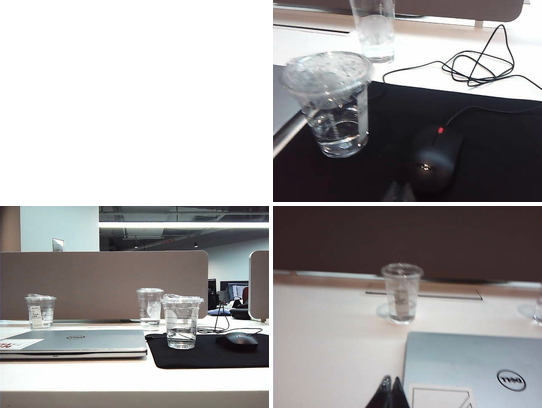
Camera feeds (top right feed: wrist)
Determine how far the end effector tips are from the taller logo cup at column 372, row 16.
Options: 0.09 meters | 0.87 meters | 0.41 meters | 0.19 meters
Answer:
0.41 meters
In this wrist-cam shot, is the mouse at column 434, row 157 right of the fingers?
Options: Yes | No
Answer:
Yes
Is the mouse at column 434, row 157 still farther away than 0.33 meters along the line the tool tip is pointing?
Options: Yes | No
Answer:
No
